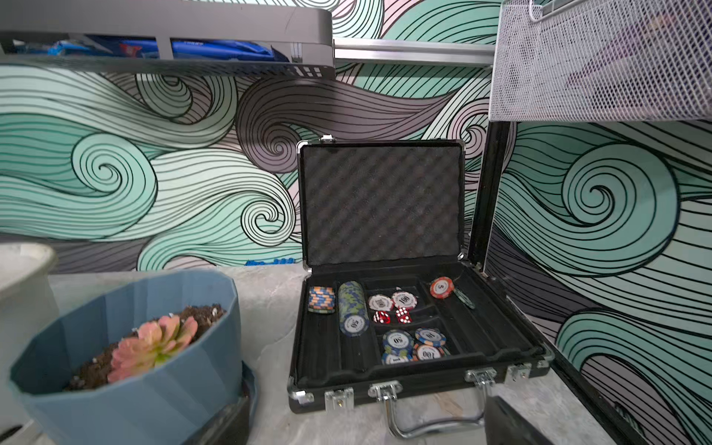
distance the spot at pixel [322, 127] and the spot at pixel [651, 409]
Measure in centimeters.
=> Somewhere around 59.7cm.
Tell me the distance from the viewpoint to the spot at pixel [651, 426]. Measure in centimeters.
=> The camera is 27.9cm from the spot at pixel [651, 426].
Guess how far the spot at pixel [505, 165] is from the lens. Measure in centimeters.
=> About 49.6cm from the camera.
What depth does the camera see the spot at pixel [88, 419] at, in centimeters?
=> The spot at pixel [88, 419] sits about 16.0cm away.
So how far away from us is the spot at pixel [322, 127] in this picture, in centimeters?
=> Depth: 50.9cm.
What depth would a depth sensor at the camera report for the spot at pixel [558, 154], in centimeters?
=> Around 37.9cm.
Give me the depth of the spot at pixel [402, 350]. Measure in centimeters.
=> Depth: 29.0cm.
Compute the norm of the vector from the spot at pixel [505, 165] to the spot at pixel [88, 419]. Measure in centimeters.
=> Estimated: 60.9cm.
